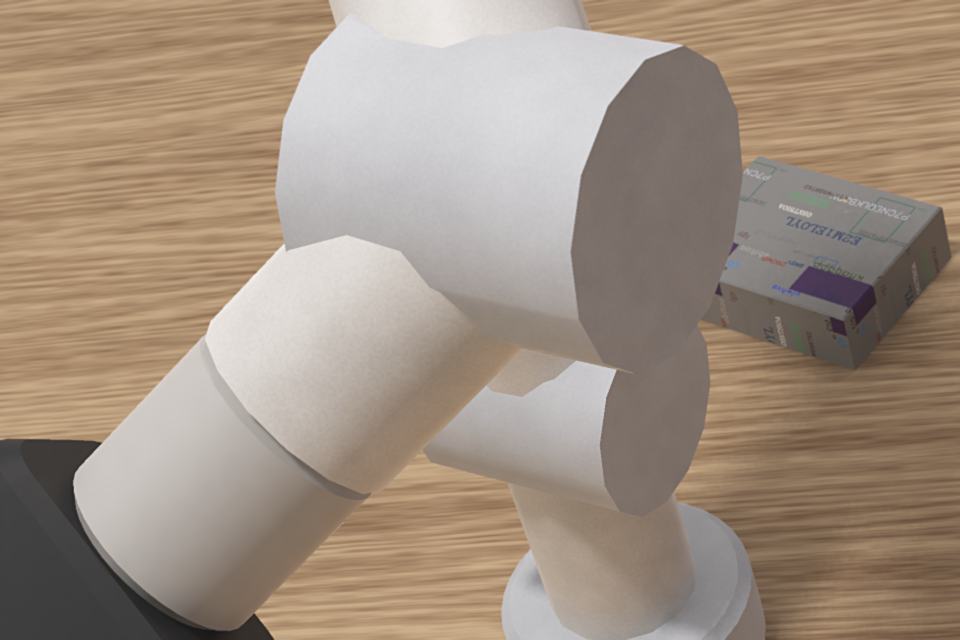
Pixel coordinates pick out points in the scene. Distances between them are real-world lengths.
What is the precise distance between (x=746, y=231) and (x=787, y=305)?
1.91 inches

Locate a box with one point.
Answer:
(825, 262)

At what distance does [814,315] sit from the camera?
3.494 feet

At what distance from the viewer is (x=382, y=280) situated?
0.573 m

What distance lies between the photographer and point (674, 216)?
57.6 centimetres

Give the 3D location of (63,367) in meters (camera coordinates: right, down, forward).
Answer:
(-0.182, 0.021, 1.202)

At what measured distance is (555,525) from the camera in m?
0.918

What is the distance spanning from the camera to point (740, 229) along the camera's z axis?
111.0 cm

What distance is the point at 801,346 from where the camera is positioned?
3.557 feet

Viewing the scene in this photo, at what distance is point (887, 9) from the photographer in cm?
124.3

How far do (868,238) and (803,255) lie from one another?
0.026 metres

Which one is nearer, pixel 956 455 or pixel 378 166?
pixel 378 166

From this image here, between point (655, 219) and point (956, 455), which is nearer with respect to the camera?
point (655, 219)

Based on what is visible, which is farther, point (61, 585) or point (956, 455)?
point (956, 455)

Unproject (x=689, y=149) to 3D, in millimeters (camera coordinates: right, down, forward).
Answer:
(44, -36, 576)

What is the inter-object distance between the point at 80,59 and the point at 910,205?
0.481 meters

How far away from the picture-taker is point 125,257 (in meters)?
1.250

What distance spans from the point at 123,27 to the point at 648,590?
570mm
